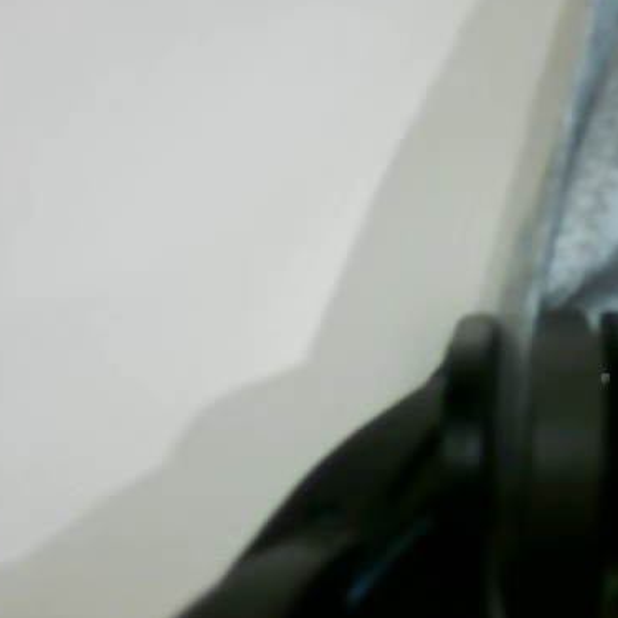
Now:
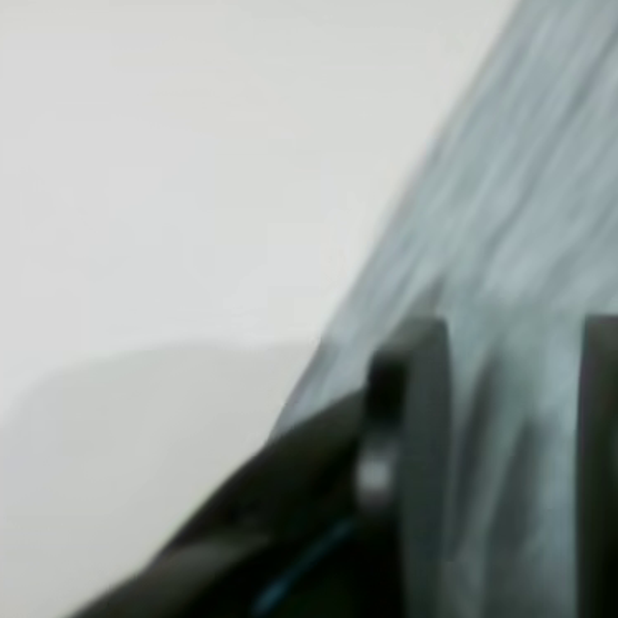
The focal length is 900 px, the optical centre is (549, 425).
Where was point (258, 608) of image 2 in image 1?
on the gripper
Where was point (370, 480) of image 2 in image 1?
on the gripper
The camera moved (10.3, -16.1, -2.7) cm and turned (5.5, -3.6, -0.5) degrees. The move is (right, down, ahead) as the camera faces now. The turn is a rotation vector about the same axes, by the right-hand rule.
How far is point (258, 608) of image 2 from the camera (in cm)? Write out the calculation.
Same point in image 1: it moves with the camera, so can't triangulate
Depth by eye ≈ 7.7 cm
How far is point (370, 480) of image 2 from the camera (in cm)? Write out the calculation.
Same point in image 1: it moves with the camera, so can't triangulate
Depth by eye ≈ 9.0 cm
